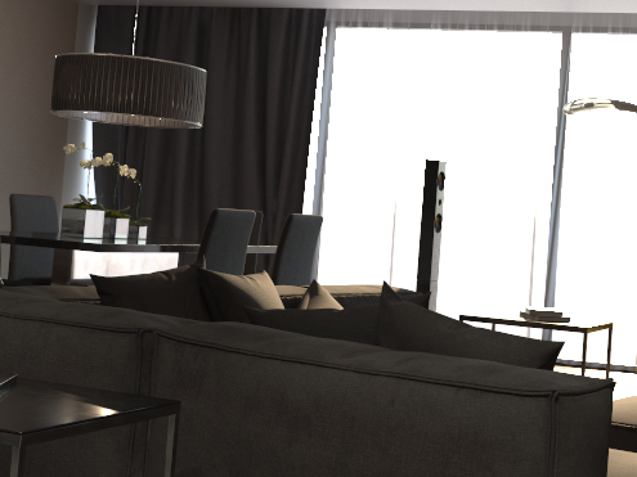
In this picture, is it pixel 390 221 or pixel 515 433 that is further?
pixel 390 221

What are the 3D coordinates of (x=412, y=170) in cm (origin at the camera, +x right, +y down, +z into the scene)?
(72, -52, 864)

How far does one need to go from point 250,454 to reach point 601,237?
19.7ft

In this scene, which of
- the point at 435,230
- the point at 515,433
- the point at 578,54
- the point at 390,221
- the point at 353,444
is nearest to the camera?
the point at 515,433

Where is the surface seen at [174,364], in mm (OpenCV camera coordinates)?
(-316, 279, 2626)

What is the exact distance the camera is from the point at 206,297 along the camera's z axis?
3.83m

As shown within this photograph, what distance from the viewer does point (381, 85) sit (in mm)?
8704

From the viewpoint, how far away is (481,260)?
8380mm

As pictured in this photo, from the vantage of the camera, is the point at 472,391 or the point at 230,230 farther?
the point at 230,230

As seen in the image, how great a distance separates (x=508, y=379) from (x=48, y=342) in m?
1.26

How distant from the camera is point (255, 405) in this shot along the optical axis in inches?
96.8

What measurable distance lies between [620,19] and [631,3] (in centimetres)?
84

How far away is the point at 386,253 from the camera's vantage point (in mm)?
8671

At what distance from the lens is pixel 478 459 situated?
2114mm

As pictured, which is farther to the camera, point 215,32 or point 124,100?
point 215,32

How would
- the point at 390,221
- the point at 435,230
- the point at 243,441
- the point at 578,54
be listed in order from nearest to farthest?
the point at 243,441 → the point at 435,230 → the point at 578,54 → the point at 390,221

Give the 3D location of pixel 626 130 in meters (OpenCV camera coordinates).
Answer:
(2.20, -0.77, 7.91)

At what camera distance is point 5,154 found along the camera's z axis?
868cm

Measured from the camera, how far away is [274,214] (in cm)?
891

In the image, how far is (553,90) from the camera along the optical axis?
26.8 feet

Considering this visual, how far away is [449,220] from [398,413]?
6.32 m

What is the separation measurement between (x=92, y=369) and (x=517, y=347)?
3.32 feet

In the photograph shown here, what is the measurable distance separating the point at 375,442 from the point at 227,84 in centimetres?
704
